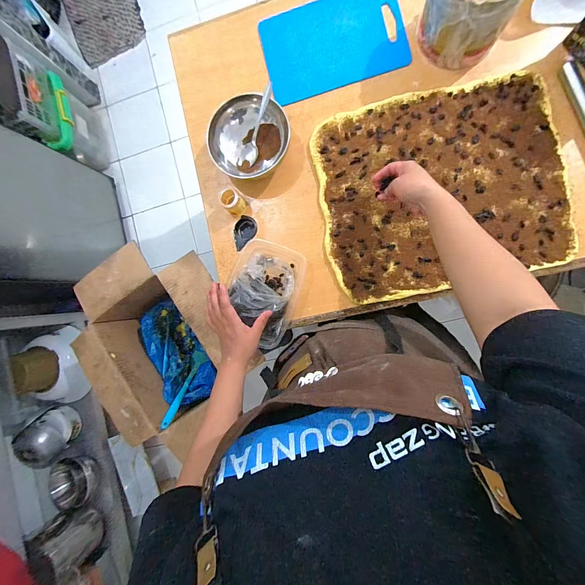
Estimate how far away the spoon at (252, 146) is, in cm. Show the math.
Edge pixels: (268, 81), (249, 167)
Actual size across the view ~ 18.2 cm
Size in pixels = sqrt((268 - 249)**2 + (167 - 81)**2) = 88 px
Focal length ~ 290 px
Depth = focal length * actual size / size in pixels = 290 * 18.2 / 88 = 60.0 cm
